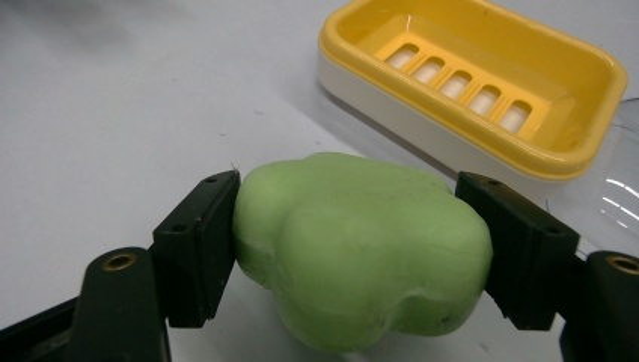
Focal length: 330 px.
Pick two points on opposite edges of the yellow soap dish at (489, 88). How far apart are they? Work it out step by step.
Real size ~ 12.5 cm
Edge pixels: (324, 24), (601, 140)
Size in the image = sqrt((601 - 324)**2 + (140 - 24)**2) = 300 px
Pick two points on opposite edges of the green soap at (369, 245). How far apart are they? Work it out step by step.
Real size ~ 5.8 cm
Edge pixels: (243, 268), (485, 225)
Size in the image = sqrt((485 - 243)**2 + (268 - 225)**2) = 246 px
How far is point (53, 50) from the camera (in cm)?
18.9
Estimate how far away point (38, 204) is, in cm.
13.6
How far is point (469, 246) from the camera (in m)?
0.068
